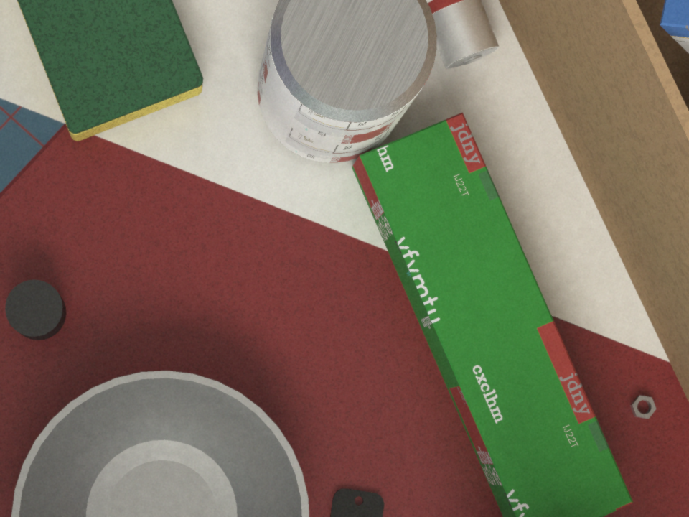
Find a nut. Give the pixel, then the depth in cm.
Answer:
(649,403), 89.4 cm

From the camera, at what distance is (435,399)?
890 mm

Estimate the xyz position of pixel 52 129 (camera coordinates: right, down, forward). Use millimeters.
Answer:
(-227, -100, 1541)

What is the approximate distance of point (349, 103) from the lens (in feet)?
2.54

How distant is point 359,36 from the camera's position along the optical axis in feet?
2.54

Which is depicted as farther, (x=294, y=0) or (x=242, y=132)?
(x=242, y=132)

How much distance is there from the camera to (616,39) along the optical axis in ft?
2.51

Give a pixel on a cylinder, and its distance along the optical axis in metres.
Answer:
[35,309], 0.847 metres

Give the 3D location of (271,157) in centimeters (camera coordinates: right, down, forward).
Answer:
(-3.3, -4.5, 89.2)

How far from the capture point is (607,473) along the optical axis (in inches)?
33.56

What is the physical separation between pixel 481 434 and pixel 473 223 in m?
0.09

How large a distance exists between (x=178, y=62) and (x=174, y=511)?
19.7cm

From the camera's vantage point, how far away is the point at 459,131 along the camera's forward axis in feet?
2.82

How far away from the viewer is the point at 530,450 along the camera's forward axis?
850 mm

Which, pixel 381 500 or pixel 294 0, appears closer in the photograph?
pixel 294 0

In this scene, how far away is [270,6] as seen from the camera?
898 mm

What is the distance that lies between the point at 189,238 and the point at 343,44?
0.15 m

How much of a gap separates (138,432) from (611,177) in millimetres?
234

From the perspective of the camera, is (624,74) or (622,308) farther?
(622,308)
